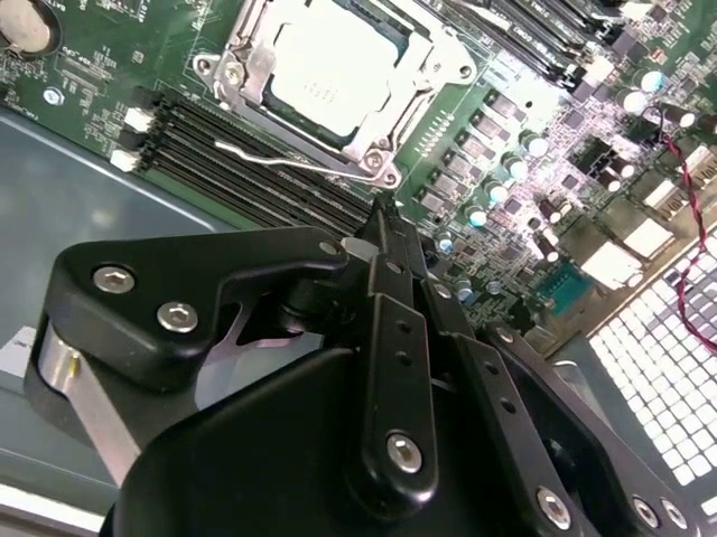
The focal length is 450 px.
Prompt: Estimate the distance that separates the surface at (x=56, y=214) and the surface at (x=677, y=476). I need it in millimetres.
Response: 275 mm

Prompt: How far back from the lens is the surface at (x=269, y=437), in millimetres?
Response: 66 mm

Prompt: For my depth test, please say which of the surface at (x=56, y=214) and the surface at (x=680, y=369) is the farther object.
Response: The surface at (x=56, y=214)

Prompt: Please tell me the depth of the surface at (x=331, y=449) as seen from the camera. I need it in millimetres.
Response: 69 mm

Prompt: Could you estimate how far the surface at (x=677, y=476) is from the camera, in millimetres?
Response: 152 mm

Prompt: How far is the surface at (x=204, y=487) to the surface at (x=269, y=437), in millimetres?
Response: 12 mm

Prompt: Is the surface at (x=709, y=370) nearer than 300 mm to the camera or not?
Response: Yes

